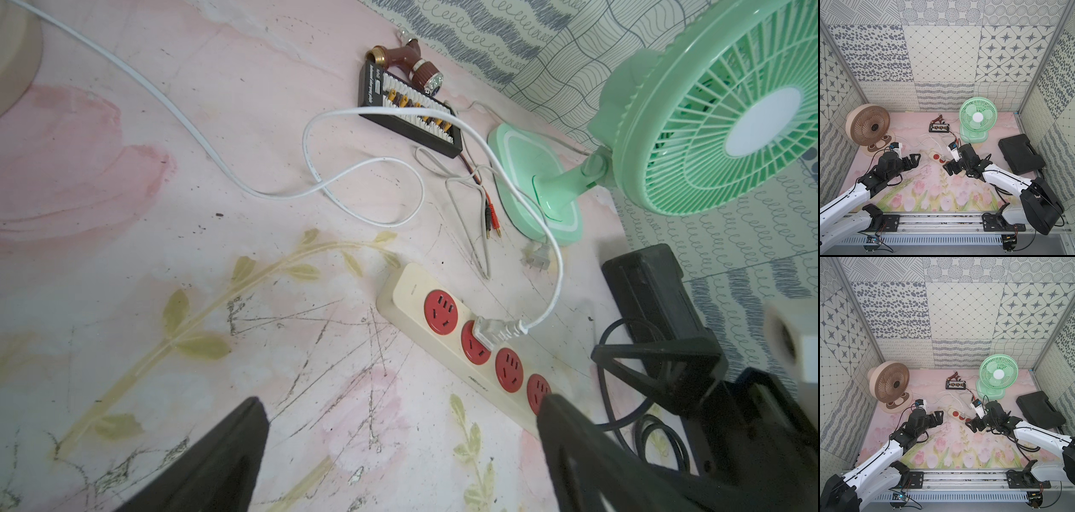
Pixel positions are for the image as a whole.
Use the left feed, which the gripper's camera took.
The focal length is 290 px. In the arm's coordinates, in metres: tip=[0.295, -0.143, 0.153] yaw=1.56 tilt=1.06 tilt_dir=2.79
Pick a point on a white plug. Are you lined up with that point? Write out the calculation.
White plug: at (485, 331)
Spot straight below the gripper: (303, 415)
Error right in the image ≈ 0.140 m
Error up in the image ≈ 0.061 m
Image right, in the arm's axes = (cos(yaw), sin(yaw)) = (cos(1.56), sin(1.56)) = (0.011, 1.000)
Image up, in the arm's axes = (-sin(yaw), cos(yaw)) = (-1.000, 0.011)
Move = error right · image right + error up · image up = 0.140 · (0.011, 1.000) + 0.061 · (-1.000, 0.011) = (-0.059, 0.141) m
Target = tip + move = (0.295, -0.143) + (-0.059, 0.141) = (0.236, -0.002) m
Length of the move = √((-0.059)² + 0.141²) = 0.153 m
Lined up (within 0.02 m)? 0.153 ≥ 0.02, so no
